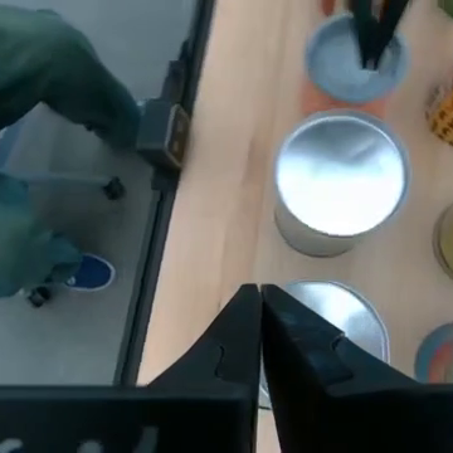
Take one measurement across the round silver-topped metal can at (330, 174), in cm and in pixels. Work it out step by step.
Physical size ≈ 6.6 cm
Opposite edges: (295, 129), (372, 228)
Size in the image = sqrt((372 - 295)^2 + (228 - 129)^2) = 125 px
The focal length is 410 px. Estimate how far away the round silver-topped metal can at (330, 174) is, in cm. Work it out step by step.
Distance from the camera = focal length * physical size / size in the image = 410 * 6.6 / 125 = 21.6 cm
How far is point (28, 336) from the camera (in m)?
1.16
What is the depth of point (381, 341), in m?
0.19
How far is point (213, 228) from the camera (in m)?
0.35
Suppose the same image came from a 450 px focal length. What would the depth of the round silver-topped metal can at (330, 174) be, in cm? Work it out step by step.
Distance from the camera = focal length * physical size / size in the image = 450 * 6.6 / 125 = 23.8 cm
